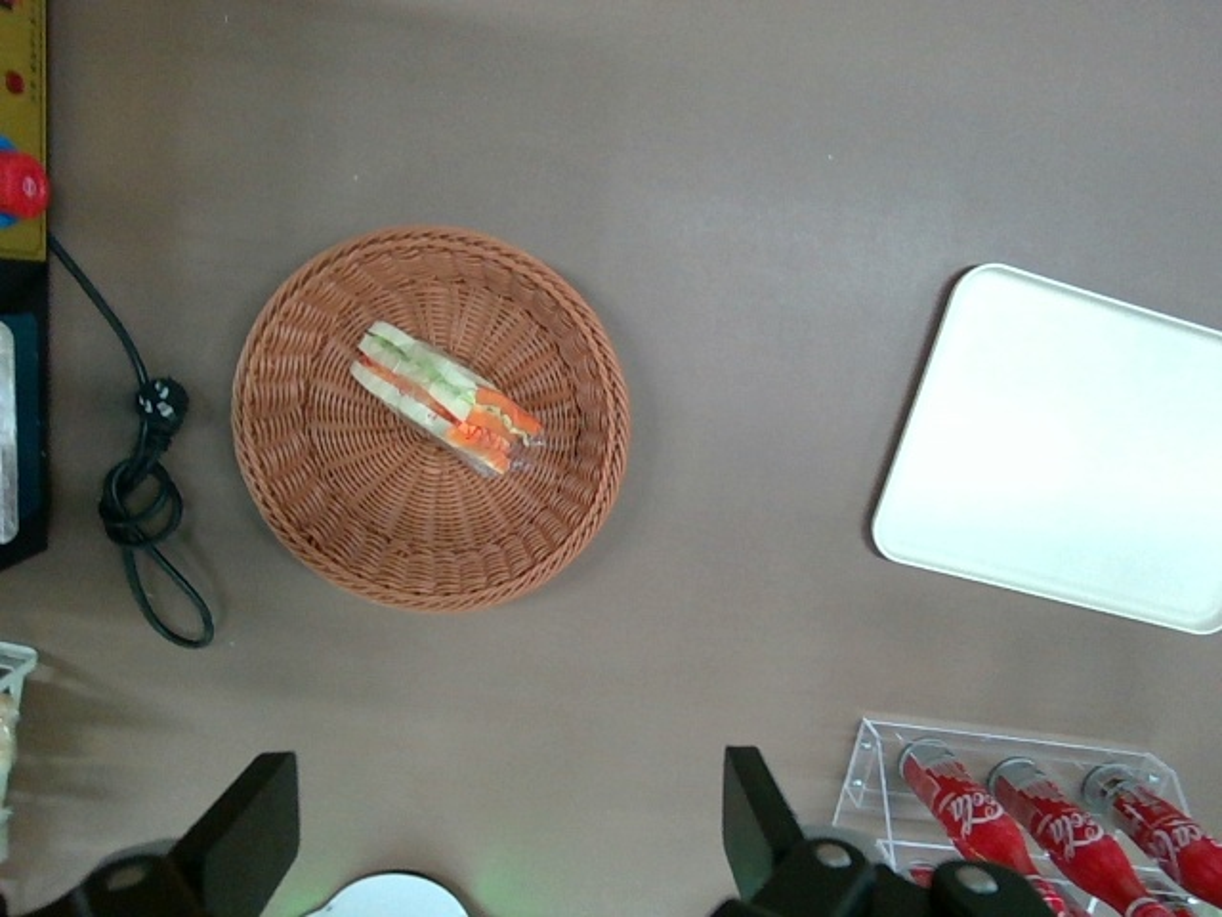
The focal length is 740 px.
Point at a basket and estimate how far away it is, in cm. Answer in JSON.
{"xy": [323, 533], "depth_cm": 58.2}
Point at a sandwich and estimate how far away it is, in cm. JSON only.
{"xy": [447, 398], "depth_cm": 48.8}
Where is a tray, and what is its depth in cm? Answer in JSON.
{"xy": [1068, 449], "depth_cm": 65.6}
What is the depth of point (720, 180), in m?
0.588
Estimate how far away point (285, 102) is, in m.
0.551
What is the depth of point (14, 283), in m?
0.520
